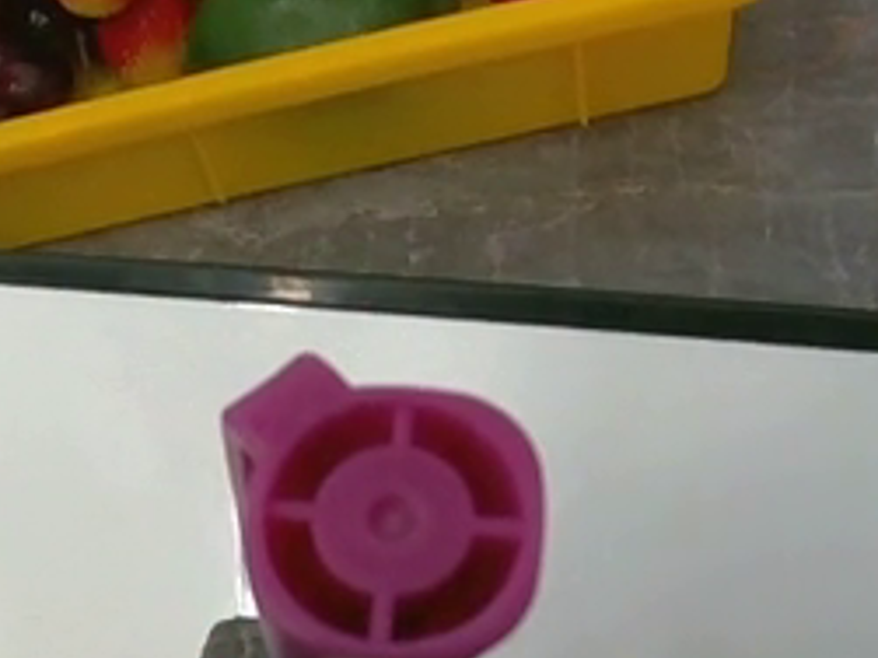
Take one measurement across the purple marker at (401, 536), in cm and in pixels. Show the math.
Physical span ~ 1.4 cm
Edge pixels: (244, 562), (545, 514)
Span in the image = sqrt((545 - 244)**2 + (562 - 514)**2) = 305 px
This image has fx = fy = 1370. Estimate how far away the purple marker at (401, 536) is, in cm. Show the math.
Depth = focal length * physical span / span in the image = 1370 * 1.4 / 305 = 6.3 cm
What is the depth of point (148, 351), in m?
0.217
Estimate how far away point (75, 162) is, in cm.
44.2
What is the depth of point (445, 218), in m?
0.455
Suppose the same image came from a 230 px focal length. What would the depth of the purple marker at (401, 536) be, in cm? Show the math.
Depth = focal length * physical span / span in the image = 230 * 1.4 / 305 = 1.1 cm
